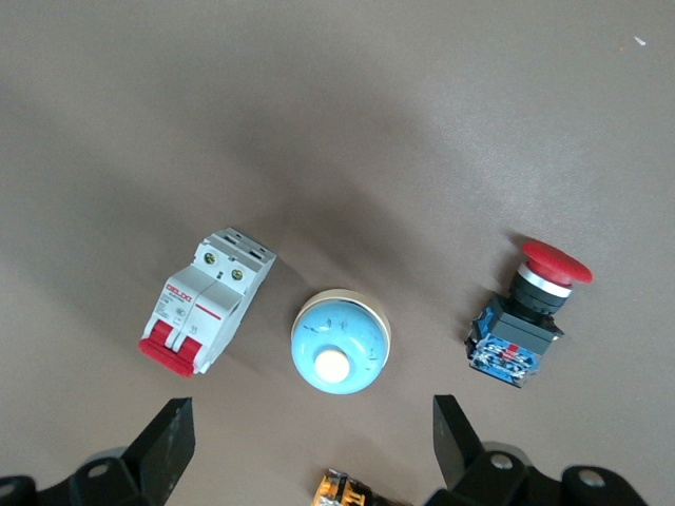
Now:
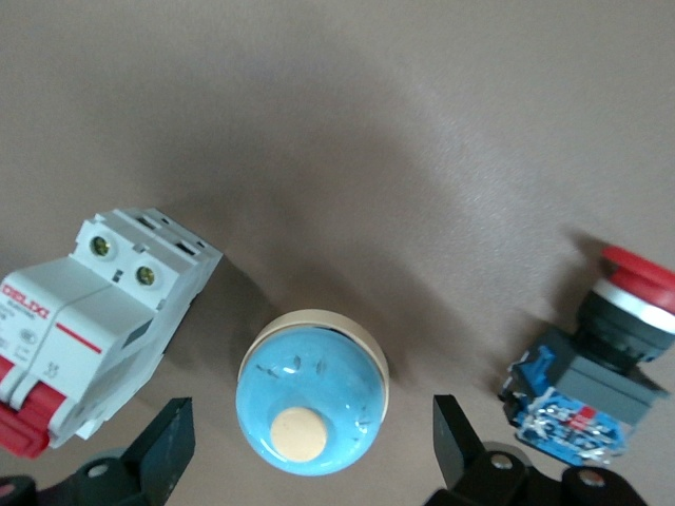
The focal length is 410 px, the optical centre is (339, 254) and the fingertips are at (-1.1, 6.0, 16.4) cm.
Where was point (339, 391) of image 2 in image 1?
[356, 340]
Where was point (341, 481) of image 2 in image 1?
[359, 398]
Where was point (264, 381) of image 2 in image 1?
[309, 335]
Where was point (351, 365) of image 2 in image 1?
[364, 324]
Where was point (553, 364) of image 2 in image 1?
[492, 318]
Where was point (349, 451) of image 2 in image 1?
[364, 377]
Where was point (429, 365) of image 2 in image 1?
[417, 323]
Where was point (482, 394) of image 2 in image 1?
[454, 341]
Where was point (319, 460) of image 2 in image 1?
[345, 382]
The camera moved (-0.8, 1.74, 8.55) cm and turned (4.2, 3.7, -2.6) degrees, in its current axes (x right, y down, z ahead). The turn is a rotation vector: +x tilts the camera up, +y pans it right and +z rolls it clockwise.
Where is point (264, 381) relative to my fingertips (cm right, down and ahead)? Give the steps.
Same point in image 1: (309, 335)
Lens distortion: small
With the camera's turn undone = (309, 335) rotated by (-4.2, -3.7, 2.6) degrees = (277, 365)
Parallax in y = 365 − 381 = -16 px
Pixels from centre = 365 − 254 = 111 px
Depth = (focal length × move down − pixels from centre × move ahead) / parallax = (410 × 1.74 − 111 × 8.55) / (-16) = (713.4 − 949.05) / (-16) = -235.65 / (-16) = 14.7 cm
Right of the camera = (x − centre x) × depth / focal length = (264 − 339) × 14.7 / 410 = -2.7 cm
Down from the camera = (y − centre y) × depth / focal length = (381 − 254) × 14.7 / 410 = 4.6 cm
Offset = (right, down, depth) − fingertips = (-2.7, 4.6, 14.7) − (-1.1, 6.0, 16.4) = (-1.6, -1.4, -1.7) cm
If I closed now, would that point be between the fingertips? maybe
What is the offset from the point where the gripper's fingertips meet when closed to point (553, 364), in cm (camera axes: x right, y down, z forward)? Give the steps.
Same point in image 1: (492, 318)
Lens distortion: small
With the camera's turn undone = (492, 318) rotated by (-4.2, -3.7, 2.6) degrees = (461, 354)
Parallax in x = 461 − 553 = -92 px
Pixels from centre = 461 − 339 = 122 px
Depth = (focal length × move right − pixels from centre × move ahead) / parallax = (410 × (-0.8) − 122 × 8.55) / (-92) = (-328 − 1043.1) / (-92) = -1371.1 / (-92) = 14.9 cm
Right of the camera = (x − centre x) × depth / focal length = (553 − 339) × 14.9 / 410 = 7.8 cm
Down from the camera = (y − centre y) × depth / focal length = (364 − 254) × 14.9 / 410 = 4.0 cm
Offset = (right, down, depth) − fingertips = (7.8, 4.0, 14.9) − (-1.1, 6.0, 16.4) = (8.9, -2.0, -1.5) cm
If I closed now, would that point be between the fingertips? no
